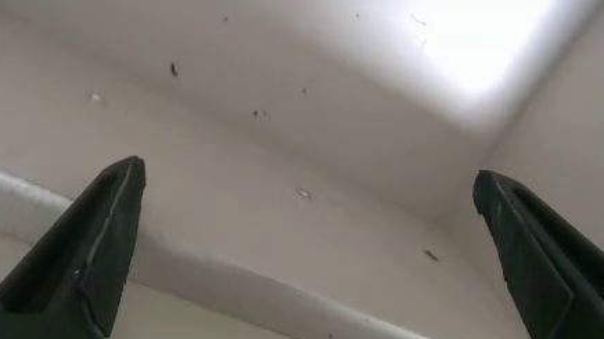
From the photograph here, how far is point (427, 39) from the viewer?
25.4 cm

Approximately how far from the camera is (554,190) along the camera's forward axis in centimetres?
22.5

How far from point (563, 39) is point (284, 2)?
156 millimetres

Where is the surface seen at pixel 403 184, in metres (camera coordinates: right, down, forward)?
(0.062, 0.010, 0.281)

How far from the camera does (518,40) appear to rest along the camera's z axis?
263 mm

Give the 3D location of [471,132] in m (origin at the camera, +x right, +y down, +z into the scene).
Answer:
(0.100, -0.022, 0.276)

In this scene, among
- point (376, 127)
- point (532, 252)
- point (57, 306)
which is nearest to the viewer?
point (57, 306)

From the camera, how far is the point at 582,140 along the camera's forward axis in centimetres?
22.4

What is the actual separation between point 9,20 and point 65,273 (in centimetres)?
18.8

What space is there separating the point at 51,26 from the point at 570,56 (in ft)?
0.886

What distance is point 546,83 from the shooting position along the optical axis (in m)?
0.261

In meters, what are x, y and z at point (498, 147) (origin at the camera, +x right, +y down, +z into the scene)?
(0.114, -0.013, 0.272)

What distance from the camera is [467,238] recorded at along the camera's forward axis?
263 millimetres

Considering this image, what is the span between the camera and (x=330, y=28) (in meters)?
0.243

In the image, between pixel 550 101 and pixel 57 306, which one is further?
pixel 550 101

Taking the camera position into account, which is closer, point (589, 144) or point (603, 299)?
point (603, 299)

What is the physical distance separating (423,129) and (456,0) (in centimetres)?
7.1

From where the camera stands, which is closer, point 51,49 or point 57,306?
point 57,306

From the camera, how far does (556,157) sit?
233mm

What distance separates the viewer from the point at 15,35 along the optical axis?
20.2cm

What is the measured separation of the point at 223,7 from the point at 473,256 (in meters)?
0.189

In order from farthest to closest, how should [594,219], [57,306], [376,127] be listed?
[376,127]
[594,219]
[57,306]

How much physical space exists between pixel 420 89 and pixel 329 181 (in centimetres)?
7.4
